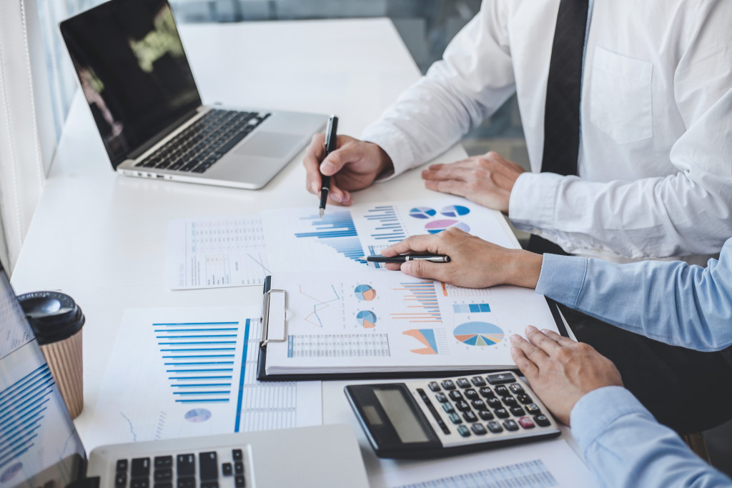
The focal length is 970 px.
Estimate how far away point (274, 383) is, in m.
0.939
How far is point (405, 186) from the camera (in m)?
1.292
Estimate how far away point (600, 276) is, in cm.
107.2
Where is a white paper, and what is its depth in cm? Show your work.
Pixel: (367, 231)
Edge pixels: (266, 241), (498, 215)
Apparent size = sqrt((498 - 266)^2 + (241 - 215)^2) = 233 px
Physical size ≈ 28.2 cm
Depth = focal length * physical size / apparent size = 970 * 28.2 / 233 = 117.4 cm
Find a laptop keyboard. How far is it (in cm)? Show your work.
Pixel: (204, 141)
Edge pixels: (139, 166), (268, 114)
Apparent size = sqrt((268 - 139)^2 + (166 - 114)^2) = 139 px
Physical size ≈ 19.4 cm
Depth = focal length * physical size / apparent size = 970 * 19.4 / 139 = 135.4 cm
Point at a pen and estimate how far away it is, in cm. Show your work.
Pixel: (328, 151)
Edge pixels: (322, 218), (333, 116)
Apparent size = sqrt((333 - 322)^2 + (218 - 116)^2) = 103 px
Physical size ≈ 13.4 cm
Depth = focal length * physical size / apparent size = 970 * 13.4 / 103 = 126.2 cm
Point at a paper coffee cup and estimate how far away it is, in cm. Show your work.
Pixel: (58, 341)
Edge pixels: (43, 291), (81, 413)
Apparent size = sqrt((81 - 43)^2 + (413 - 291)^2) = 128 px
Physical size ≈ 11.3 cm
Depth = focal length * physical size / apparent size = 970 * 11.3 / 128 = 85.6 cm
